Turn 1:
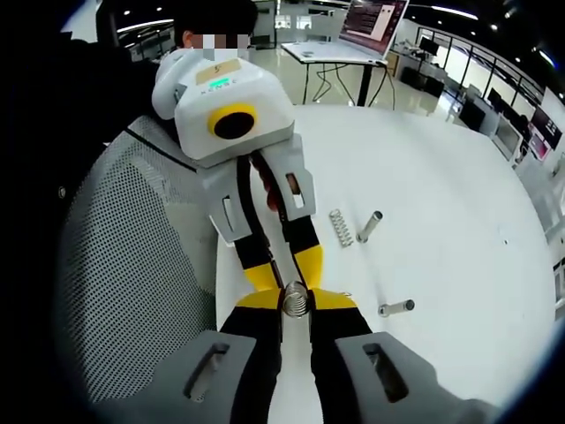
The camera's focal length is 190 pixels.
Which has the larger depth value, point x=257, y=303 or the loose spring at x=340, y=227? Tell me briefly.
The loose spring at x=340, y=227, I'd say.
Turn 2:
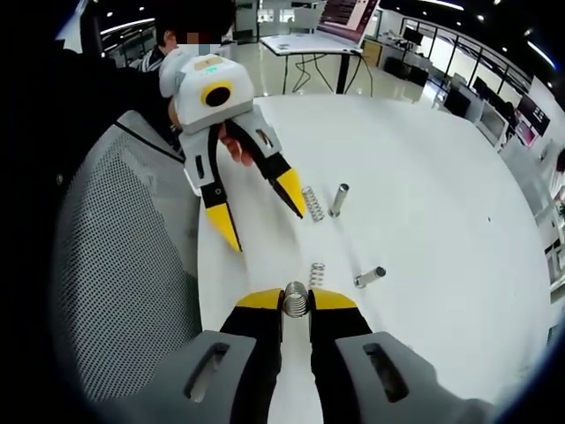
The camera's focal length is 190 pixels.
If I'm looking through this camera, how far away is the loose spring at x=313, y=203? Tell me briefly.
Roughly 26.1 cm.
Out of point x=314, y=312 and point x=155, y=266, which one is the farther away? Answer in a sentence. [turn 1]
Point x=155, y=266 is more distant.
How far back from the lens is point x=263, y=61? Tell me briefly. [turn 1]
286.6 cm from the camera.
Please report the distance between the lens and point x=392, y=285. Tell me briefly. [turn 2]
Around 20.0 cm.
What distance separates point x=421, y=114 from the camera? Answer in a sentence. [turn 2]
It's roughly 47.9 cm from the lens.
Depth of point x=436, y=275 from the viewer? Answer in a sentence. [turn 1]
Its depth is about 19.6 cm.
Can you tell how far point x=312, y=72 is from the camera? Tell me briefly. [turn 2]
Maybe 209.6 cm.
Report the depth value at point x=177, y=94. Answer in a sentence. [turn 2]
It's roughly 11.9 cm from the lens.
